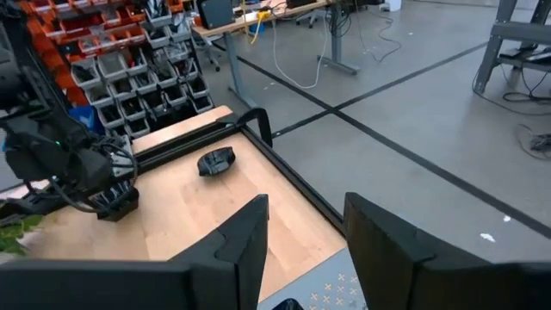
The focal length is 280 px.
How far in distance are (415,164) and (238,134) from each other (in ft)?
4.614

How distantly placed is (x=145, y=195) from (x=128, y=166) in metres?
0.104

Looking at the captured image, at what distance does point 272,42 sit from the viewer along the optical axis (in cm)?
413.7

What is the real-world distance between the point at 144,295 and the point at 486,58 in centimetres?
284.1

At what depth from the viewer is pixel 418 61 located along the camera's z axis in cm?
292.5

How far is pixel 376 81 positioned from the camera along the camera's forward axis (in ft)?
8.884

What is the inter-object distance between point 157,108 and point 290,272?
205.4 cm

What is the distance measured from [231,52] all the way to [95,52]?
1.072 metres

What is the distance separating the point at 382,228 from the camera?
2.93 inches

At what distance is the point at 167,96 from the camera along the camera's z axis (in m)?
2.167

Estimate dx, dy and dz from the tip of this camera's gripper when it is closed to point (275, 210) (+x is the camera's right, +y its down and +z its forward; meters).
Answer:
(-0.012, 0.086, 0.427)

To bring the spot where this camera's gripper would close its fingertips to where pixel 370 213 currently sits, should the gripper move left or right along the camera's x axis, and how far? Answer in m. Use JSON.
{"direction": "right", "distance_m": 0.018}

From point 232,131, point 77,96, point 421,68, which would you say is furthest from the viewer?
point 421,68

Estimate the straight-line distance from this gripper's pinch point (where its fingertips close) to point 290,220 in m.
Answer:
0.414

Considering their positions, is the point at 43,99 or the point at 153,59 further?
the point at 153,59

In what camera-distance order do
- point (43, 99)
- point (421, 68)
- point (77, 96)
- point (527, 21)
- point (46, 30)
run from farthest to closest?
point (421, 68) > point (527, 21) > point (77, 96) > point (46, 30) > point (43, 99)

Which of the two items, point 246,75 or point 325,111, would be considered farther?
point 246,75

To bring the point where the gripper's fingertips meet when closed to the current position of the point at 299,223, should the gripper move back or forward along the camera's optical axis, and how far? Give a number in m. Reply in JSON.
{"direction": "forward", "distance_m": 0.395}

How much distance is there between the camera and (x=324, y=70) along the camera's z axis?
3085 millimetres

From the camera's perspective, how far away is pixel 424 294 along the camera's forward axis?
0.187 ft

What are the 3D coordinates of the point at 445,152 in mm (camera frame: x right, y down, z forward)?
(1101, -23, 1804)

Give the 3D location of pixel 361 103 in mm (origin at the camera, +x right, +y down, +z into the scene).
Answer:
(740, -460, 2436)

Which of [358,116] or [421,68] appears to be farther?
[421,68]

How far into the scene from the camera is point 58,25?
1789 mm

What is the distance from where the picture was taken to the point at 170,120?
2.299 m

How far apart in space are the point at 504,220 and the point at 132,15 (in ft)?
8.221

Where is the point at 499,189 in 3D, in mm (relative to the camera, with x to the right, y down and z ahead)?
(1229, 180, 1518)
